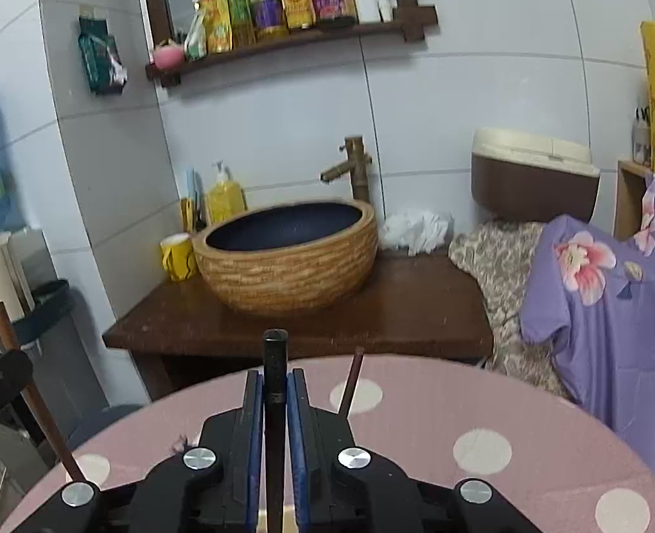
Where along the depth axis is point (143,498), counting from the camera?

Roughly 58 millimeters from the viewpoint.

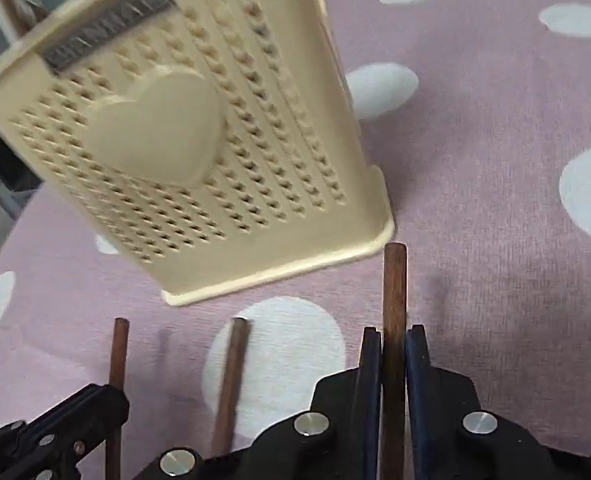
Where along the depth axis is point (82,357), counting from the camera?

Roughly 241 millimeters from the viewpoint.

